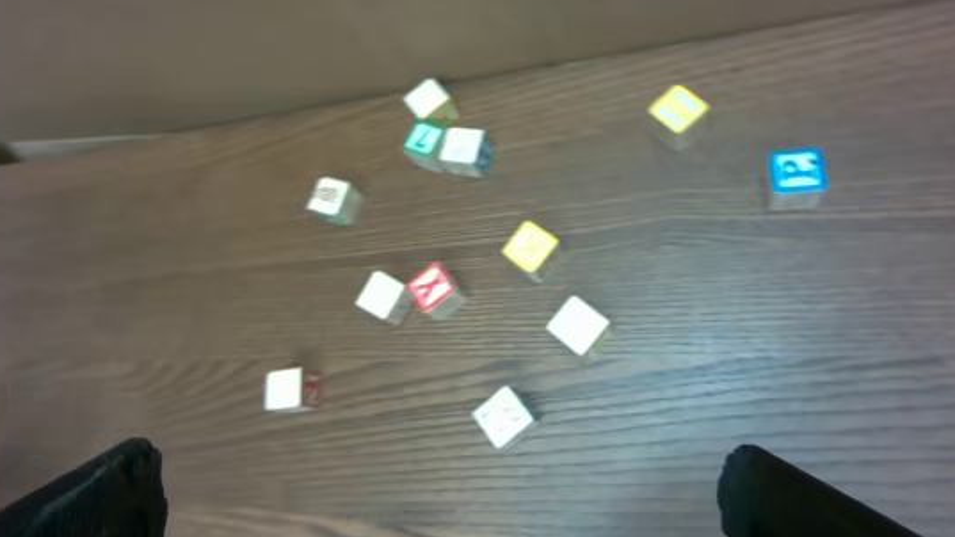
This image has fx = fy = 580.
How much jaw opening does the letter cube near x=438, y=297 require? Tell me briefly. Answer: Looks like 33 mm.
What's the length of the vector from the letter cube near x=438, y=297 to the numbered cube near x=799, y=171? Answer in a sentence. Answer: The distance is about 256 mm.
